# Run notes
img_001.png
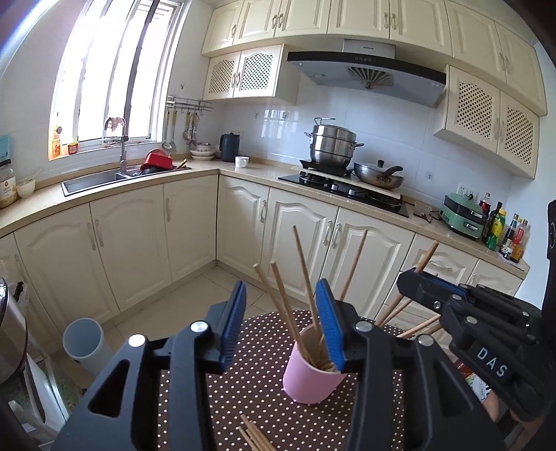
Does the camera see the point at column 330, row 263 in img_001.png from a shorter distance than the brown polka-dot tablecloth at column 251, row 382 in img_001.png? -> No.
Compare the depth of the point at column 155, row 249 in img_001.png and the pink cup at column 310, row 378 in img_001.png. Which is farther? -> The point at column 155, row 249 in img_001.png.
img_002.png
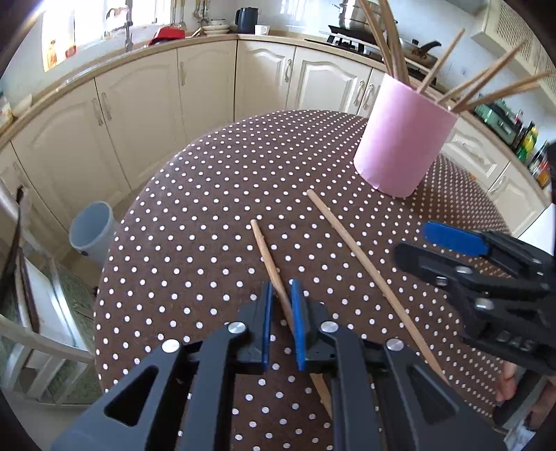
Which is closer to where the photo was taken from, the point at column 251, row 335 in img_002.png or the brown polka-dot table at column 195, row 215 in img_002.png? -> The point at column 251, row 335 in img_002.png.
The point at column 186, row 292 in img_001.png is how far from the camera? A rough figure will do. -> 51 inches.
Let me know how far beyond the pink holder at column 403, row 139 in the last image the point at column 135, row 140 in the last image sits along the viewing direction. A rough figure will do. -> 25 inches.
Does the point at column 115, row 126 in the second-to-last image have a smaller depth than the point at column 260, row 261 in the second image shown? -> No.
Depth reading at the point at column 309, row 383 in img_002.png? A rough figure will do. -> 4 inches.
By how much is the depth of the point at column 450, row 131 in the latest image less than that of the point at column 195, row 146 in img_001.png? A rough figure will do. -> 59 inches.
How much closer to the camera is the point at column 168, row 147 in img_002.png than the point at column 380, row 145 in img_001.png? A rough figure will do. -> 12 inches.
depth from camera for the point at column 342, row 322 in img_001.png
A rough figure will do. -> 3 inches.
